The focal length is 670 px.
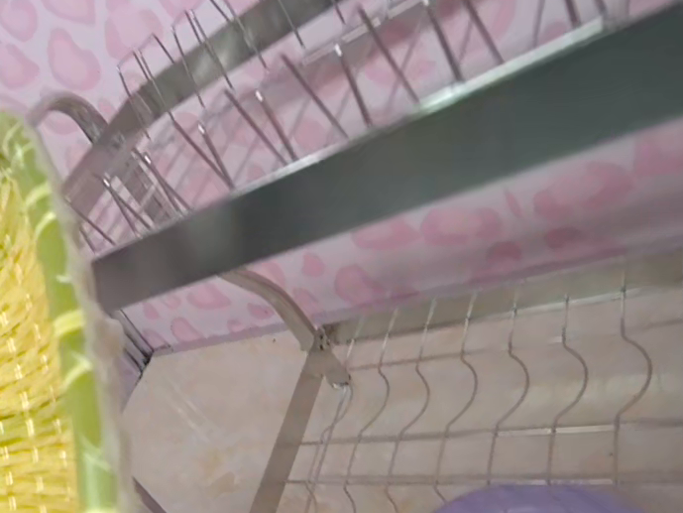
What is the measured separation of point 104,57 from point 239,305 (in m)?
0.35

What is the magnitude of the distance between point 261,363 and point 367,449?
0.23 m

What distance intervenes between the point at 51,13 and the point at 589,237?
0.58 m

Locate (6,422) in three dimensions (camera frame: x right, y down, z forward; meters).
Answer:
(-0.083, 0.039, 0.150)

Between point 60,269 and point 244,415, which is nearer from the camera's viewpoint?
point 60,269

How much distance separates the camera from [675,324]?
0.59 meters

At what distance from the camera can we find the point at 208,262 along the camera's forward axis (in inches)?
11.03

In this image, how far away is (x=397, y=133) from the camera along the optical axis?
23.0 cm

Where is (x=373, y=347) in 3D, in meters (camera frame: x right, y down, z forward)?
(0.025, 0.090, 0.724)

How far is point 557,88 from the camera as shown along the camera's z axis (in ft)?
0.71

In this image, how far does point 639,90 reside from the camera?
0.21 meters

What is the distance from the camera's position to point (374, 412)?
2.202 feet

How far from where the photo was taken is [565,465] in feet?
1.77

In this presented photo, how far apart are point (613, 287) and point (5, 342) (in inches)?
20.71

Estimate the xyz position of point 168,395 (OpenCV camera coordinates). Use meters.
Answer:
(-0.240, 0.181, 0.893)

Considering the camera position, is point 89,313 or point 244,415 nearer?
point 89,313

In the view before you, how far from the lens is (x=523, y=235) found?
2.415ft

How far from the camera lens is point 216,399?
2.709ft

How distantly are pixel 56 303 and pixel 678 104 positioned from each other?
0.18 meters

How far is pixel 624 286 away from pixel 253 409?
380mm
